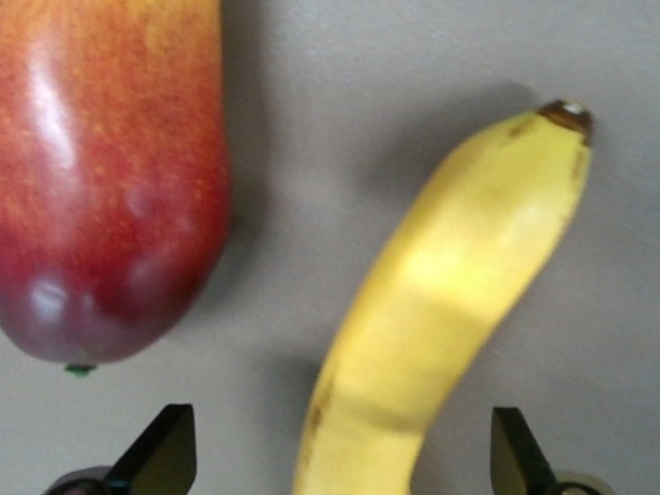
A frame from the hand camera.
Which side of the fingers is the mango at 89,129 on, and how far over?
Left: 5.3 centimeters.
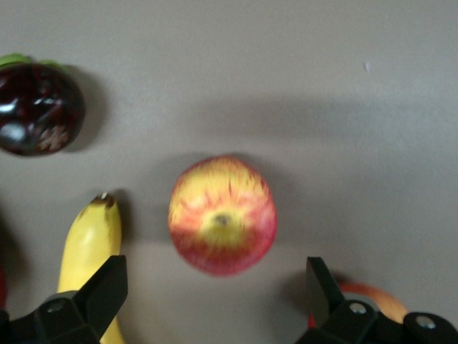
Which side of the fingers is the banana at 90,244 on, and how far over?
Left: 8.8 centimeters.
